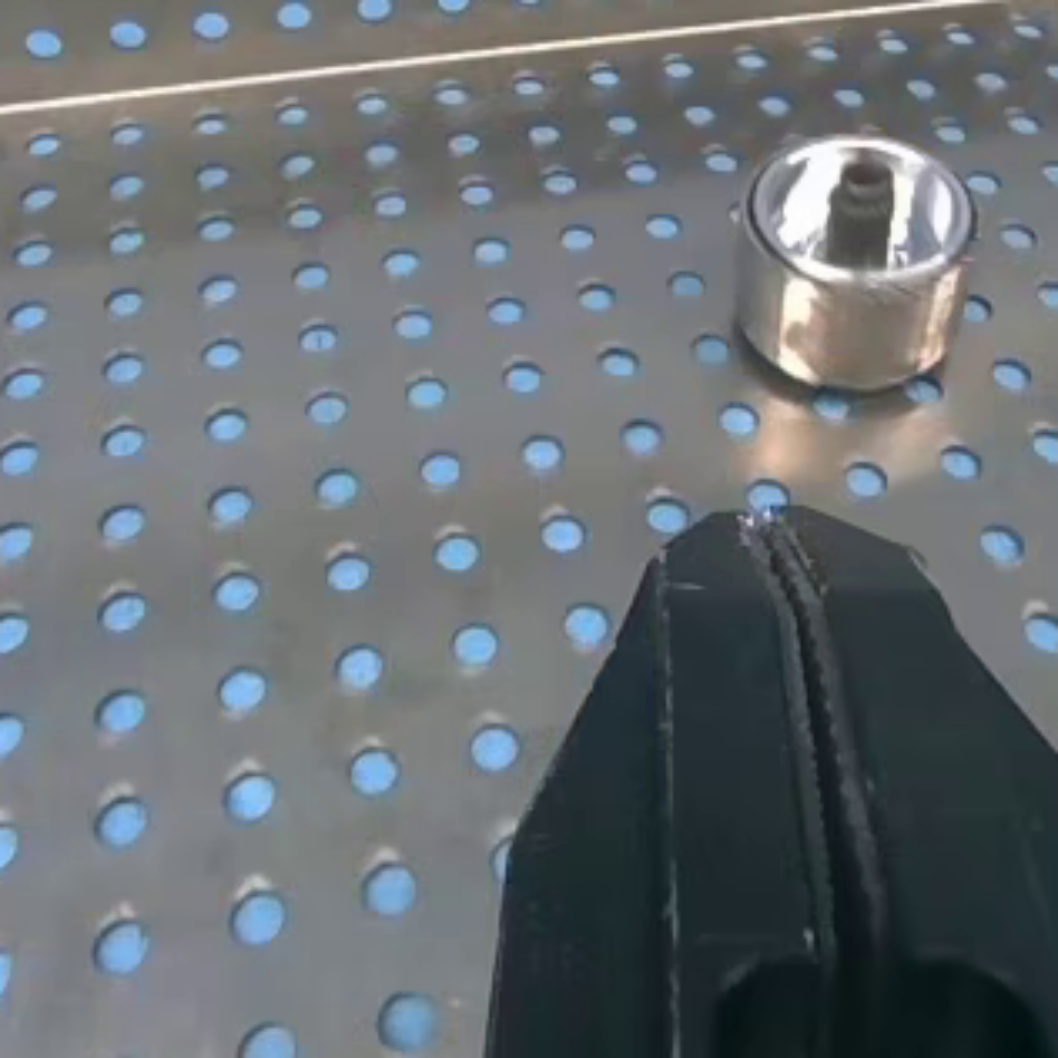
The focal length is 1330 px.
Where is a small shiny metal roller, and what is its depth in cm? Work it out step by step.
Pixel: (855, 225)
Opposite edges: (848, 386), (861, 135)
Size in the image = √((861 - 848)² + (386 - 135)²) = 251 px
Actual size ≈ 4.0 cm
Distance from the camera = focal length · actual size / size in the image = 1330 · 4.0 / 251 = 21.2 cm
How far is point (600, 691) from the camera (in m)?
0.08
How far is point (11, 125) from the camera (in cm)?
26.0
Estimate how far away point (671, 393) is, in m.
0.22
